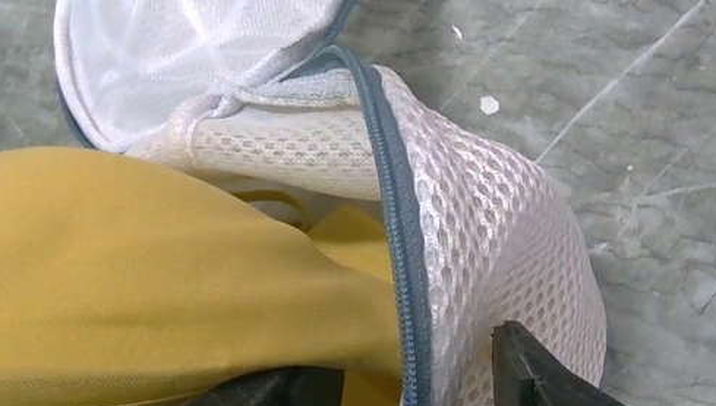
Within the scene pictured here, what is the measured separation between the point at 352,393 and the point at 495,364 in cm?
2.9

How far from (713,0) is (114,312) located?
20.1cm

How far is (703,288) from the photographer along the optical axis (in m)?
0.198

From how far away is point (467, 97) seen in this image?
23.6cm

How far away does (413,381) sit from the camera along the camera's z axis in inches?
4.19

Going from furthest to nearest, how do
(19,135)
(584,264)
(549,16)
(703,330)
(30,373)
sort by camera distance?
(19,135)
(549,16)
(703,330)
(584,264)
(30,373)

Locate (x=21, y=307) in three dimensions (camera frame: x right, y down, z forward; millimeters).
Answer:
(-46, 15, 94)

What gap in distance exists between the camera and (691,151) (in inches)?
7.92

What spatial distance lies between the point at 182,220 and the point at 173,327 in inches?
0.79

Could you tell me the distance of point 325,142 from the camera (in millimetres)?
149

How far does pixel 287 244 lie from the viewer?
0.120 m

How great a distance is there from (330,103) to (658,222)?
12.3cm

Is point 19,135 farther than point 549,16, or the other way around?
point 19,135

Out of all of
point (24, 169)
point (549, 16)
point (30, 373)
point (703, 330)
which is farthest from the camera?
point (549, 16)

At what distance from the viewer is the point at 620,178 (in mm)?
211

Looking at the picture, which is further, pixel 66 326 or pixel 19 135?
pixel 19 135

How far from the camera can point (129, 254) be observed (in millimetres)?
102

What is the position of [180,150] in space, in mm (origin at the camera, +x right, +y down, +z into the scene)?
(-42, -12, 163)

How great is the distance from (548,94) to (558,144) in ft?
0.060

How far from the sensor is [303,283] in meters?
0.115

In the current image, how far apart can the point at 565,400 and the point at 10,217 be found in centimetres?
8.6

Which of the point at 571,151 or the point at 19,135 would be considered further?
the point at 19,135

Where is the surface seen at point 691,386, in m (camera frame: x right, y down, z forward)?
(0.113, 0.062, 0.198)
